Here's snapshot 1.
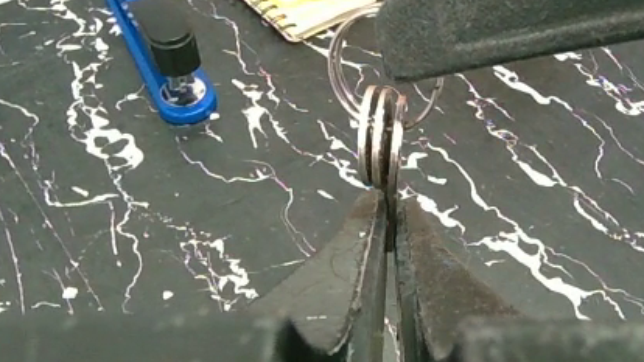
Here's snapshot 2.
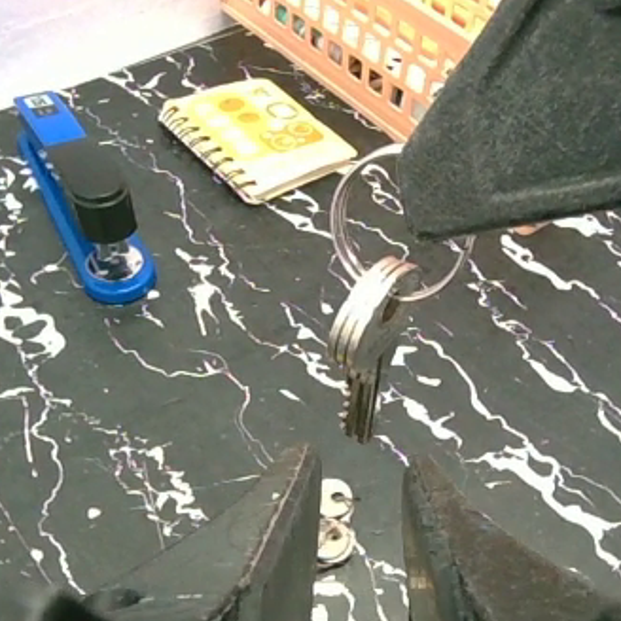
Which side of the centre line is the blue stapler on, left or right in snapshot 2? left
